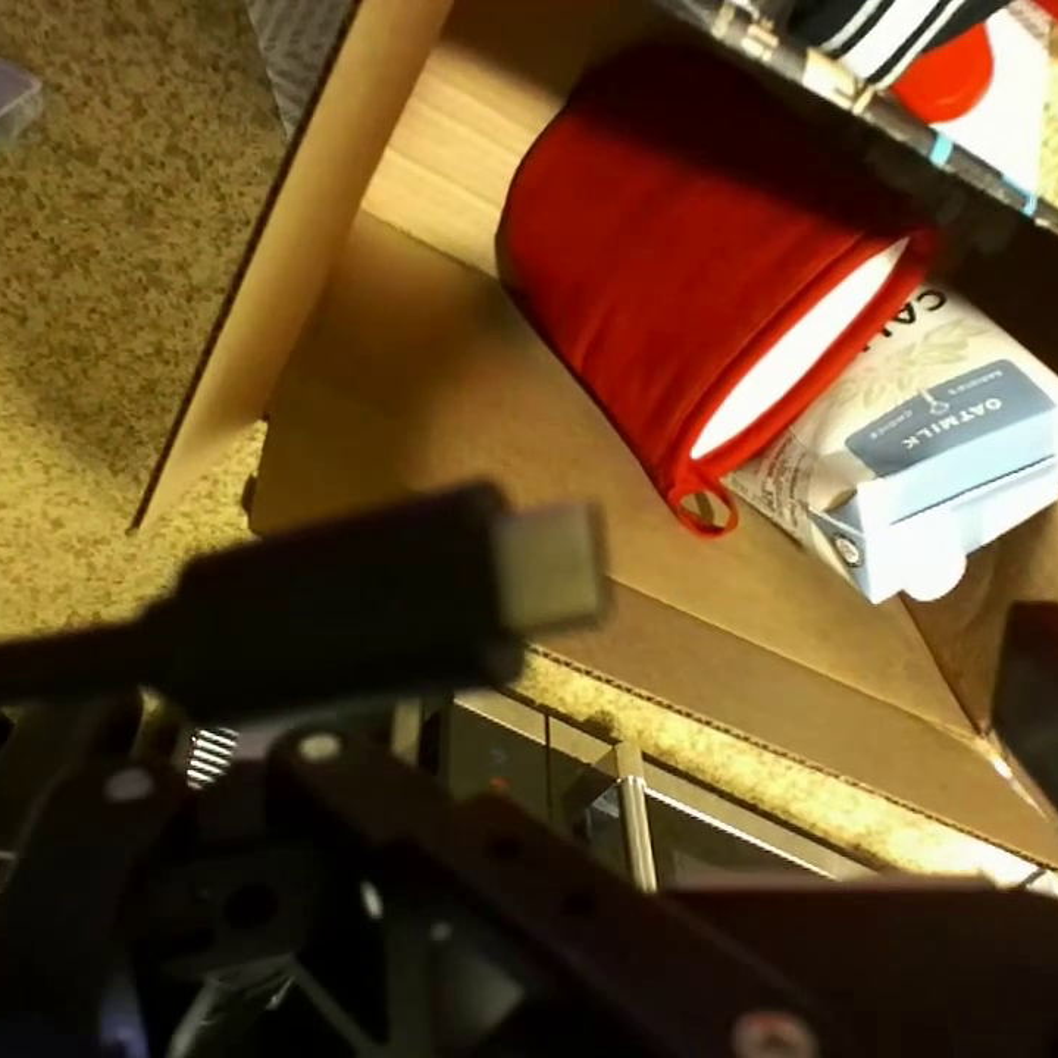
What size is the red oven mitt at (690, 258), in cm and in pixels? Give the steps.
Physical span ≈ 14.1 cm
Endpoints: (589, 391), (797, 120)
Span in pixels = √((797 − 589)² + (391 − 120)²) = 342 px
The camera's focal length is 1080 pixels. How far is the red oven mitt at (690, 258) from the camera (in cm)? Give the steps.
Distance = focal length × physical span ÷ span in pixels = 1080 × 14.1 ÷ 342 = 44.5 cm
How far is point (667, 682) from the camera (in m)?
0.36
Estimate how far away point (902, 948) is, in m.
0.09
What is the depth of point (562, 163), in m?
0.50
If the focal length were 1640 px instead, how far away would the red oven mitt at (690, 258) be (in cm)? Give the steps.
Distance = focal length × physical span ÷ span in pixels = 1640 × 14.1 ÷ 342 = 67.6 cm
